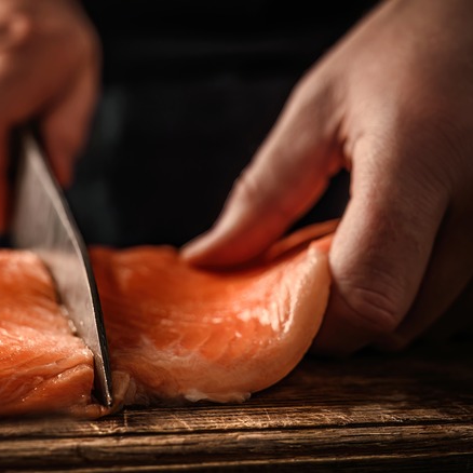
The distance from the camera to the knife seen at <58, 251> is forty-four centimetres.
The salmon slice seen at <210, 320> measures eight centimetres across.
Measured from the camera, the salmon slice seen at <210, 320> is forty-two centimetres away.
